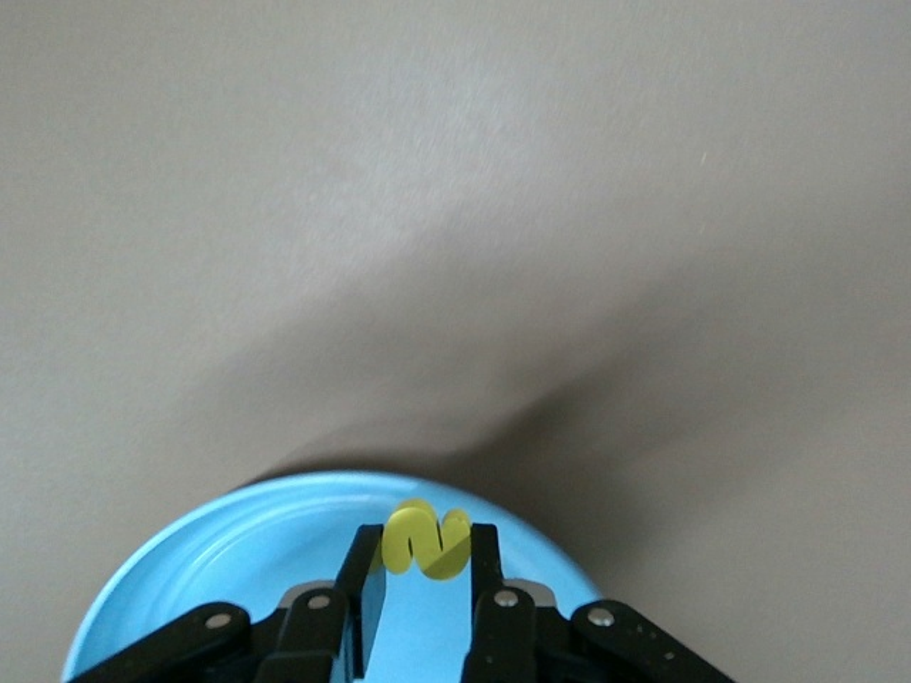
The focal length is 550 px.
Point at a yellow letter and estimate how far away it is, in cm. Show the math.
Pixel: (424, 538)
Edges: (382, 532), (470, 545)
Apparent size = √((470 - 382)² + (545 - 532)²) = 89 px
Physical size ≈ 2.4 cm
Distance = focal length × physical size / apparent size = 550 × 2.4 / 89 = 14.8 cm
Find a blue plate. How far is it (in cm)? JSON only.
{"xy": [214, 569], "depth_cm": 19.5}
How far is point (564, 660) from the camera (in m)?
0.106
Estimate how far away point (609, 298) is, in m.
0.188
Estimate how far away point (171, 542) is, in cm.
18.2
